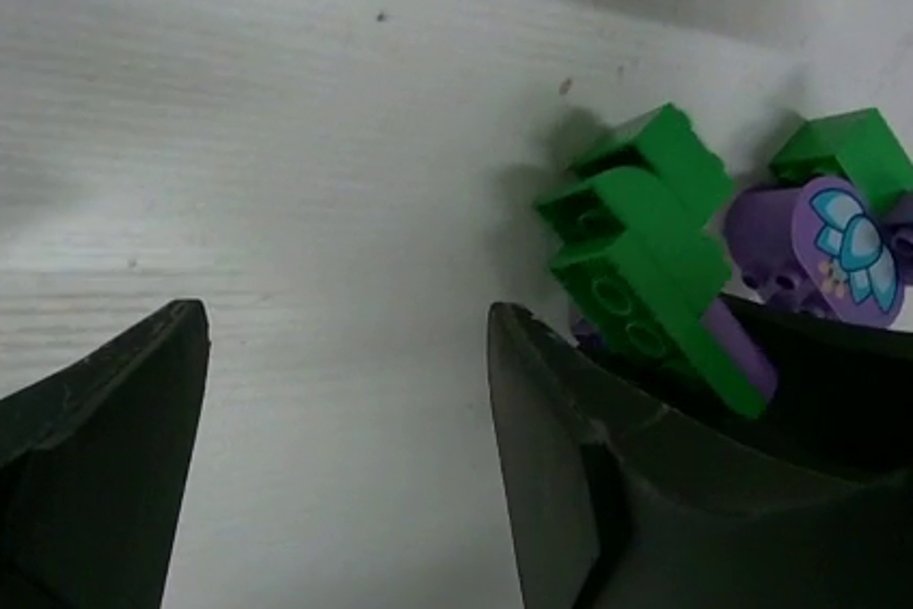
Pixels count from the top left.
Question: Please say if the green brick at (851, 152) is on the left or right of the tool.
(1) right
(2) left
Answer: 1

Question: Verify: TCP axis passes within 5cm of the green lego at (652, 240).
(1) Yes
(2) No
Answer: 2

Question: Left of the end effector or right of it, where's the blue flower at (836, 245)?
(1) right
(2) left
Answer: 1

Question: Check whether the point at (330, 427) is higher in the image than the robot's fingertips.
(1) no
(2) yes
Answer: 1

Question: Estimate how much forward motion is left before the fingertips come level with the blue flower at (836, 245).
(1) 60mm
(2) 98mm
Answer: 2

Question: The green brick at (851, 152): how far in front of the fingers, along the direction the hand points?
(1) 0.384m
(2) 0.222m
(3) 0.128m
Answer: 3

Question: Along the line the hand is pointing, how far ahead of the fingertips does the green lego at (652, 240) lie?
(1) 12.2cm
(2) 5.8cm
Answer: 2

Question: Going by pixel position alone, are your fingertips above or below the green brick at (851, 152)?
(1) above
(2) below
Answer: 2

